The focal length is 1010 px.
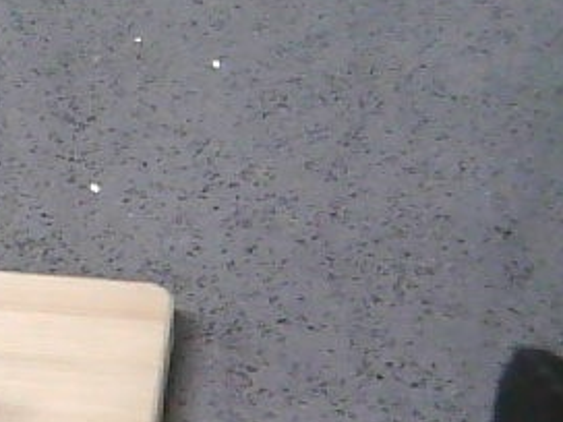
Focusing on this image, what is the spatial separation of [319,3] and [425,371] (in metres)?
0.234

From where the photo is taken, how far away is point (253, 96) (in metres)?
0.447

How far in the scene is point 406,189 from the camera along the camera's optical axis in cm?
40.5

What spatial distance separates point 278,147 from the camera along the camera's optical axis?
1.378ft

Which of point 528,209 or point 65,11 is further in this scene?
point 65,11

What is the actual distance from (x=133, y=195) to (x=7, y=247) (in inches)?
2.13

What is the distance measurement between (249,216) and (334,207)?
33 mm

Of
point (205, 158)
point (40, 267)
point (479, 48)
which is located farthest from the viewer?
point (479, 48)

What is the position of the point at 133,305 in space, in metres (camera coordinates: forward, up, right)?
(0.325, -0.030, -0.048)

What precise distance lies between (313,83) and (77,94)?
106 millimetres

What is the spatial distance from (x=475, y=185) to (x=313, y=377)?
12.1cm

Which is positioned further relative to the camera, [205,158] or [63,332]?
[205,158]

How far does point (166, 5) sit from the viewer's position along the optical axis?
50.3 cm

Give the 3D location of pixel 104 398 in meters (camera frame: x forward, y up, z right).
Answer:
(0.297, -0.055, -0.052)

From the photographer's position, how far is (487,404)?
329 millimetres

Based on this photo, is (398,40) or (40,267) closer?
(40,267)

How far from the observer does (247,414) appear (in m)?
0.319

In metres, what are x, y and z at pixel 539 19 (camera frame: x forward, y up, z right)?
(0.507, 0.094, 0.125)

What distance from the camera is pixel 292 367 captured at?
33.5 cm

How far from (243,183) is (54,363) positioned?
0.124 meters

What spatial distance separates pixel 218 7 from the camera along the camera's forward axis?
1.653 ft

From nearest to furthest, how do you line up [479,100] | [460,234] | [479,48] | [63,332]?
[63,332], [460,234], [479,100], [479,48]

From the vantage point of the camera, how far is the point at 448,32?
1.624ft
